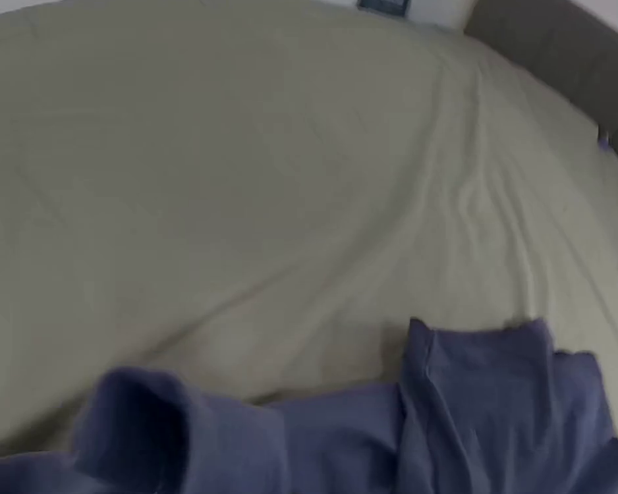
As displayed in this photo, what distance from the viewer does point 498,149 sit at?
18.58 inches

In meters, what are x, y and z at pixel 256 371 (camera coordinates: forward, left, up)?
(0.185, 0.026, -0.064)

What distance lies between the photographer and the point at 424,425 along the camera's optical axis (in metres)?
0.172

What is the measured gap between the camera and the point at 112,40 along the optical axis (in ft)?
1.404

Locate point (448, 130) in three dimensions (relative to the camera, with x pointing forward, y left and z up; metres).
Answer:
(0.453, -0.178, 0.152)

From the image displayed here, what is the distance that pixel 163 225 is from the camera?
0.232 meters

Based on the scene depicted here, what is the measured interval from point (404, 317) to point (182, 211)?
163mm

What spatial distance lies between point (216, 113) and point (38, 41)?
14.16 inches

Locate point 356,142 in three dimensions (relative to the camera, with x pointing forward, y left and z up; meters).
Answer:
(0.363, -0.048, 0.103)

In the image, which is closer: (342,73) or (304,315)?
(304,315)

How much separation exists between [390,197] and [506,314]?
5.30 inches

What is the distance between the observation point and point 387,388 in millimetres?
185

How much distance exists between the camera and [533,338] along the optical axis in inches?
9.19

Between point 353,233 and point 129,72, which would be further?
point 129,72

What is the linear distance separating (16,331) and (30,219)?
8.8 centimetres

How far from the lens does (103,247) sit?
0.682ft

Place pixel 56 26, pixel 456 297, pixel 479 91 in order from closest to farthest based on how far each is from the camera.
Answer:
pixel 456 297, pixel 56 26, pixel 479 91

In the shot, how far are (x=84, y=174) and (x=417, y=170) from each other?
29.6 centimetres

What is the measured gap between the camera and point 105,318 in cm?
17.9

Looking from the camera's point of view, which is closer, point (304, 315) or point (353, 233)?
point (304, 315)

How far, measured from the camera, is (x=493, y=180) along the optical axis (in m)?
0.407

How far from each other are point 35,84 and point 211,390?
1.276ft

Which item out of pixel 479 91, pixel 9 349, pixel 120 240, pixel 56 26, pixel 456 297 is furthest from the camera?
pixel 479 91
